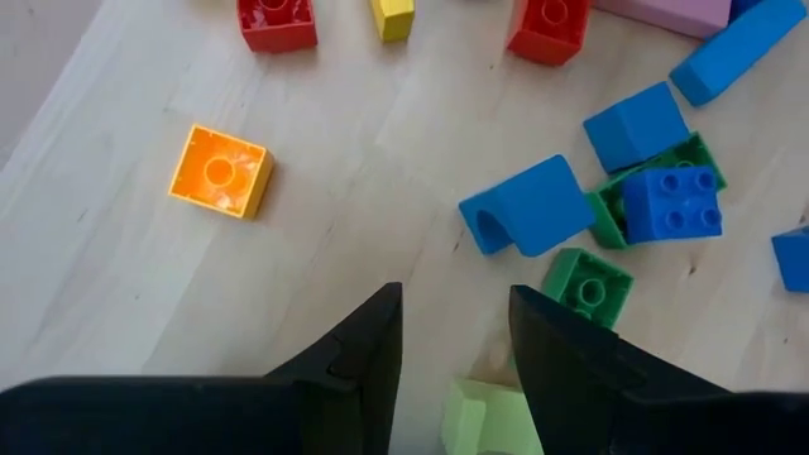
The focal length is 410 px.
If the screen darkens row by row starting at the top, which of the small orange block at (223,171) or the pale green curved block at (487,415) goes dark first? The small orange block
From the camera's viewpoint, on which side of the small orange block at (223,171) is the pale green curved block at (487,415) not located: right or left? Left
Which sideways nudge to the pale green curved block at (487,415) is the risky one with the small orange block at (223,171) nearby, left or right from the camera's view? Left
